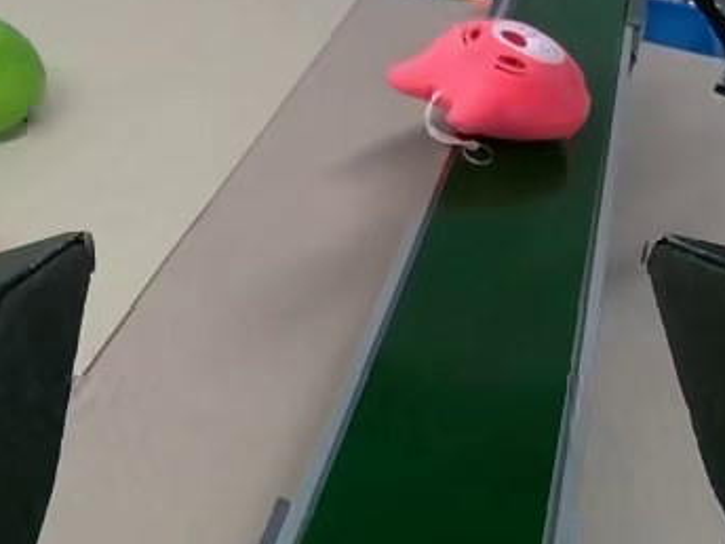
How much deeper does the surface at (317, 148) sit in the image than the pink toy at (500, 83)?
roughly 0.133 metres
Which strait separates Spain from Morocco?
The Strait of Gibraltar
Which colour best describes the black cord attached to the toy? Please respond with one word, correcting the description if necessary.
White
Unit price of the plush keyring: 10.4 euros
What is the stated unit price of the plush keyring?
10.4 euros
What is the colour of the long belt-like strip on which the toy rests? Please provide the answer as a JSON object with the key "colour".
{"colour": "dark green"}
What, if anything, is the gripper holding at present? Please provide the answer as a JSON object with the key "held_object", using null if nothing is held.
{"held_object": null}
